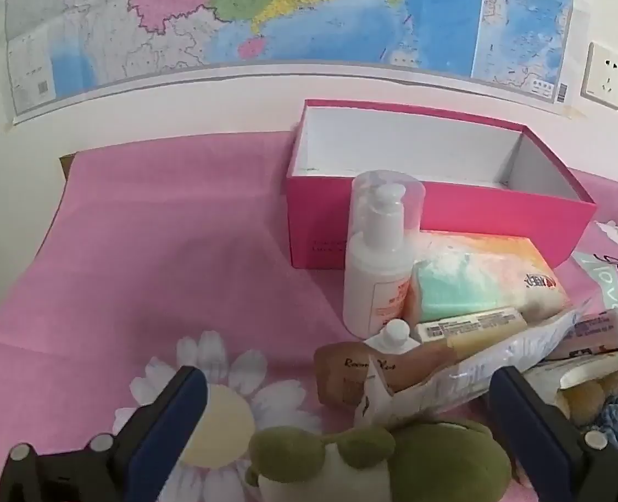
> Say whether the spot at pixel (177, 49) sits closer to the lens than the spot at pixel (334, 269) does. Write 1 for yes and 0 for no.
0
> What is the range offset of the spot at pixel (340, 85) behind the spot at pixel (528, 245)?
0.142 m.
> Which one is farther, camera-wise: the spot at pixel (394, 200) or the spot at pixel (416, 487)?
The spot at pixel (394, 200).
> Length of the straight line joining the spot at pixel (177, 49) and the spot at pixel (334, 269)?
0.353 m.
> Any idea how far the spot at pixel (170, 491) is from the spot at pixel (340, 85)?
0.436 m.
